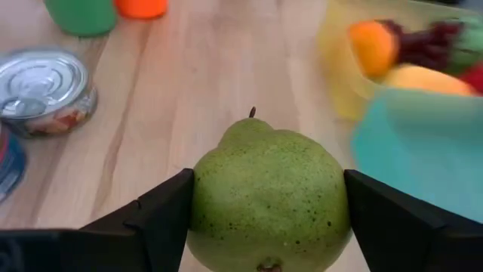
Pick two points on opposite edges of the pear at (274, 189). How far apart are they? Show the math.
True span ≈ 5.8 cm
Endpoints: (194, 189), (345, 189)
Span in pixels = 345 - 194 = 151 px
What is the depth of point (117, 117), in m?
0.238
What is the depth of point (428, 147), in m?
0.288
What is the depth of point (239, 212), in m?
0.084
